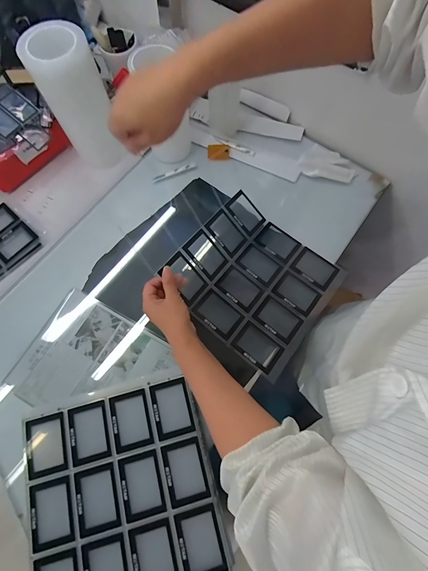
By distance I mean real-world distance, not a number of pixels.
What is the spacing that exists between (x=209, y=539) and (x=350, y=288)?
92.9 centimetres

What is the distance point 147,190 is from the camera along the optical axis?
2.173 ft

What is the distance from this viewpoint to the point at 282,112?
0.707 meters

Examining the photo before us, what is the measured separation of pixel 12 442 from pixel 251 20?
665 millimetres

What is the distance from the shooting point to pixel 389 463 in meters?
0.191

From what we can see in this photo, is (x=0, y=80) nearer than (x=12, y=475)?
No

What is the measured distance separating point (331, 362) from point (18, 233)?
26.36 inches

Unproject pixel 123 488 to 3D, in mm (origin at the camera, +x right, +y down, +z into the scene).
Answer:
(-138, 308, 437)

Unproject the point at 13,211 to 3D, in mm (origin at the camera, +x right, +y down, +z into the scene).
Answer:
(-452, -166, 648)

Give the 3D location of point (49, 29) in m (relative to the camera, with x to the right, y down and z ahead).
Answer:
(-0.277, -0.430, 0.483)

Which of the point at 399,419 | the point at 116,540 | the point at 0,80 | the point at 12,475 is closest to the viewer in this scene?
the point at 399,419

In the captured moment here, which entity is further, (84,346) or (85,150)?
(85,150)

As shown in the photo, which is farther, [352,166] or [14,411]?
[352,166]

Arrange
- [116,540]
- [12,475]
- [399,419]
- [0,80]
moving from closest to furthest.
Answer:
1. [399,419]
2. [116,540]
3. [12,475]
4. [0,80]

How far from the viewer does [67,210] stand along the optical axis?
0.651m

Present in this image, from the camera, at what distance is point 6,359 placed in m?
0.537

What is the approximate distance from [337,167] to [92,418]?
27.50 inches

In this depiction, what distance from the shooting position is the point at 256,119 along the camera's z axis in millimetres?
724

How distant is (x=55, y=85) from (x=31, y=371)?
51.7 centimetres

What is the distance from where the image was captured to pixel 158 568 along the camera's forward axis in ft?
1.338

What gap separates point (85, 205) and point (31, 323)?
281mm

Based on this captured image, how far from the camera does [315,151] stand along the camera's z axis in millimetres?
664

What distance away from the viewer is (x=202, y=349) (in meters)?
0.433
